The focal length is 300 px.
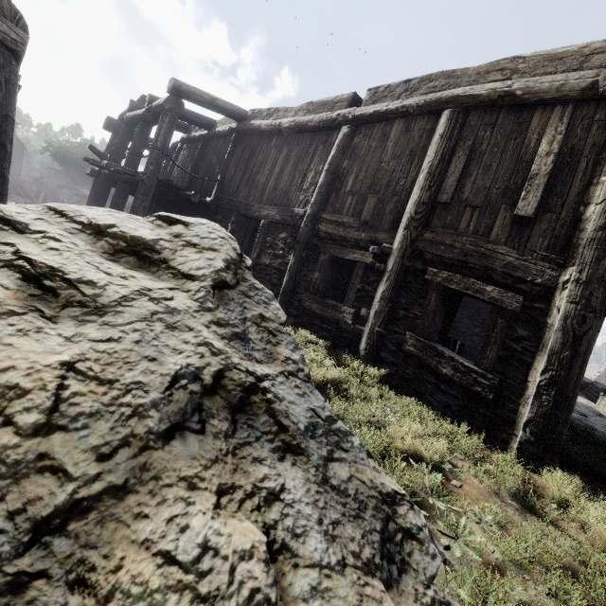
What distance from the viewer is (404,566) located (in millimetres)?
895

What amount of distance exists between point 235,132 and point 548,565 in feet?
37.9

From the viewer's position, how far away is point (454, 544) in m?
1.99

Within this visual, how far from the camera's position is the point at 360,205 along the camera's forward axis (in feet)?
20.4

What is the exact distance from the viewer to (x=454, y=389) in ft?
14.6

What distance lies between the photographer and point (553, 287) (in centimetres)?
386

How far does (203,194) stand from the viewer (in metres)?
10.9

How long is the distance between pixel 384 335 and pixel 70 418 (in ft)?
16.3

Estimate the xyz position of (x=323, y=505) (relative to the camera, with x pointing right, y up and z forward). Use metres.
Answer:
(0.06, -0.57, 0.86)

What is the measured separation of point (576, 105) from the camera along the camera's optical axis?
4.11 m

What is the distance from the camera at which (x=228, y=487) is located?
0.79 meters

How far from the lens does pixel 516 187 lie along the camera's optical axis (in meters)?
4.40

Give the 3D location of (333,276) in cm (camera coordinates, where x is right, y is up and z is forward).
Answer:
(68, 60, 668)

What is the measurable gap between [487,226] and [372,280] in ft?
6.51

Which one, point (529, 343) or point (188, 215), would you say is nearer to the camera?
point (529, 343)

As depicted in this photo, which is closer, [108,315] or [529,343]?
[108,315]

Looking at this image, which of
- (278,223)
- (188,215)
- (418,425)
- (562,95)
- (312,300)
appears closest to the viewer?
(418,425)

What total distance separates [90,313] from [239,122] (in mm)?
10732

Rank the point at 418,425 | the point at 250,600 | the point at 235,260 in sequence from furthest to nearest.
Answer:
the point at 418,425 → the point at 235,260 → the point at 250,600

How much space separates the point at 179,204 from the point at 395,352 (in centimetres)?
1020

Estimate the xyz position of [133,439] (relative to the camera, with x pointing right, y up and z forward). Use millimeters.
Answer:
(-411, -331, 733)

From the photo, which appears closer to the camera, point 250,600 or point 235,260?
point 250,600

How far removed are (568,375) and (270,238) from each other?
6.35m
